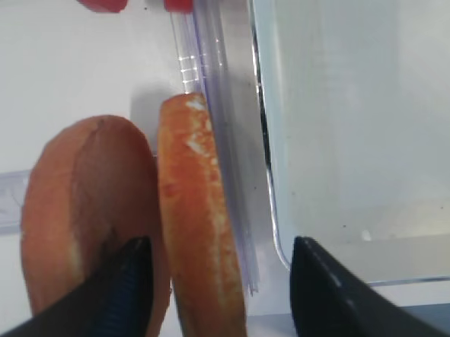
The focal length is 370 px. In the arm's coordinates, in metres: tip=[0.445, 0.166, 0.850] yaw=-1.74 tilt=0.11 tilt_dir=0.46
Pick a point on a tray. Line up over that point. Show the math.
Tray: at (355, 113)
Where the gripper would land: (221, 251)
Gap right in the image ≈ 0.059 m
Gap up in the image ≈ 0.034 m
Image right, in the arm's axes = (cos(yaw), sin(yaw)) = (cos(-1.74), sin(-1.74)) = (-0.168, -0.986)
Image up, in the arm's axes = (-sin(yaw), cos(yaw)) = (0.986, -0.168)
Move = gap right * image right + gap up * image up = 0.059 * (-0.168, -0.986) + 0.034 * (0.986, -0.168) = (0.024, -0.064) m
Goal = tip + move = (0.445, 0.166) + (0.024, -0.064) = (0.469, 0.102) m
Distance to move = sqrt(0.024^2 + (-0.064)^2) = 0.068 m
Lined up before moving (within 0.02 m)? 0.068 >= 0.02, so no
